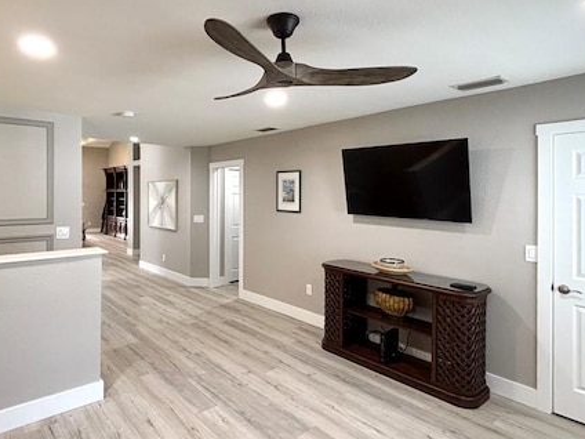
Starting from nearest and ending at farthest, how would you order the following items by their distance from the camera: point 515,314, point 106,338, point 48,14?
1. point 48,14
2. point 515,314
3. point 106,338

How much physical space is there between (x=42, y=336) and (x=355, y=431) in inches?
85.5

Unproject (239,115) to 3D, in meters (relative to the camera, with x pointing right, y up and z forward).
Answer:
(-0.55, 1.04, 3.61)

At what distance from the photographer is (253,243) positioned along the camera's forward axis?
17.3 feet

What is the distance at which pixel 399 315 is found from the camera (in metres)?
3.38

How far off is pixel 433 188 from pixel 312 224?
153 cm

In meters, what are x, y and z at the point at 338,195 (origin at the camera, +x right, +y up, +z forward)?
(0.47, 0.28, 4.17)

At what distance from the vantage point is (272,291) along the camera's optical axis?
5.02m

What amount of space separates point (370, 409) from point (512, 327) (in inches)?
48.9

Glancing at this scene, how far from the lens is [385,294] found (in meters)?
3.41

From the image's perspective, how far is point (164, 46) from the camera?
188 centimetres

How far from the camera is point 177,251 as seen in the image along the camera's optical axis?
20.8ft

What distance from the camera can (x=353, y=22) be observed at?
1739 mm

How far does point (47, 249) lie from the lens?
340 cm

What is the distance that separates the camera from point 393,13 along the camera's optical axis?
1671 millimetres

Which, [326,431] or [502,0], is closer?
[502,0]

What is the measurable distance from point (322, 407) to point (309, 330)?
1.54 meters

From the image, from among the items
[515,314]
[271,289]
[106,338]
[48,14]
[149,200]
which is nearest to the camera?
[48,14]

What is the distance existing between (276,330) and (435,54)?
10.4 ft

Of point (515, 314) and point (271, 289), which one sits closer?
point (515, 314)

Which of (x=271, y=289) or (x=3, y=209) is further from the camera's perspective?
(x=271, y=289)

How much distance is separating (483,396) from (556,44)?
7.92 feet

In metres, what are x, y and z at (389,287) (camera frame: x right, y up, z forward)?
(0.85, -0.61, 3.62)
